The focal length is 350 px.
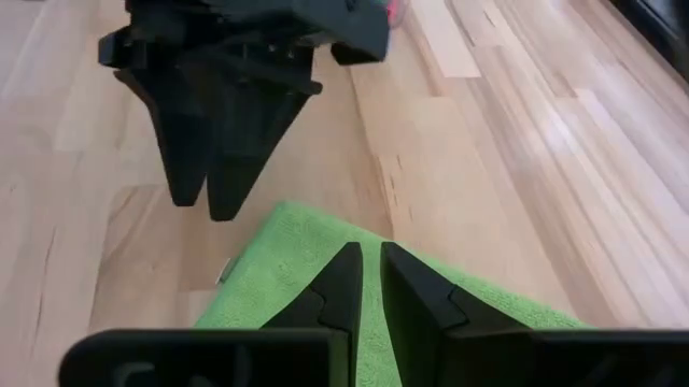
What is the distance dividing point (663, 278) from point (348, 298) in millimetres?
295

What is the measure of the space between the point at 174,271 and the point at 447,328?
19.3cm

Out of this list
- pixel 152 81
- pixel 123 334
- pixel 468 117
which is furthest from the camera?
pixel 468 117

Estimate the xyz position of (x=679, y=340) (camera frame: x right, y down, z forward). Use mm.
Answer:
(35, 15, 36)

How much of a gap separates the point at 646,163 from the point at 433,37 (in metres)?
0.234

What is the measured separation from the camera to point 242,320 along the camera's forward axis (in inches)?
7.81

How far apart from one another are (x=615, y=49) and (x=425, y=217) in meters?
0.355

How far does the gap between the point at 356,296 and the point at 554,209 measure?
0.257 meters

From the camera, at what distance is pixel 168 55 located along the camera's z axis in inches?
7.27

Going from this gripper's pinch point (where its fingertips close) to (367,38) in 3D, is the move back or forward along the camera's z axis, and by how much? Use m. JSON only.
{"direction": "forward", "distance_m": 0.023}

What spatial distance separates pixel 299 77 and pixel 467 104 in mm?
215

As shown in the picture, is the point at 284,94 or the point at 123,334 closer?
the point at 123,334

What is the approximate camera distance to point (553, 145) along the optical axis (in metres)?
0.309

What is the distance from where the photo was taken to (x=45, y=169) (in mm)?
236

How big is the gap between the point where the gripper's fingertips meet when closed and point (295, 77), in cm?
9.3

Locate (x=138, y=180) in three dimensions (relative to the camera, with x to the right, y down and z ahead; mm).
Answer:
(-140, -11, 240)

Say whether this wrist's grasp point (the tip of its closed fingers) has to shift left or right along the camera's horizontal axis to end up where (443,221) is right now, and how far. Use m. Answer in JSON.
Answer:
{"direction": "right", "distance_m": 0.063}

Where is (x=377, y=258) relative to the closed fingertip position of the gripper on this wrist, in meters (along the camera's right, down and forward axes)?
(0.013, 0.022, 0.119)

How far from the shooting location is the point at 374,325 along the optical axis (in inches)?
8.11

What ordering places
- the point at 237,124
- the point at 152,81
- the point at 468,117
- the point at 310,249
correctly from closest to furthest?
the point at 237,124 < the point at 152,81 < the point at 310,249 < the point at 468,117

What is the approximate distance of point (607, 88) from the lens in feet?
1.196

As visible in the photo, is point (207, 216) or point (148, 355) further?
point (207, 216)

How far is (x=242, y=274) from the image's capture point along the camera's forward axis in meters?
0.214

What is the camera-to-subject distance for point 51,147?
24.6cm

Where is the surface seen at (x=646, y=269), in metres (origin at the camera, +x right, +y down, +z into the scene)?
(0.222, 0.053, 0.252)

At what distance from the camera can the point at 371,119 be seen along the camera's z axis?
29.8 centimetres

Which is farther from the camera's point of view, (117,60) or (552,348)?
(117,60)
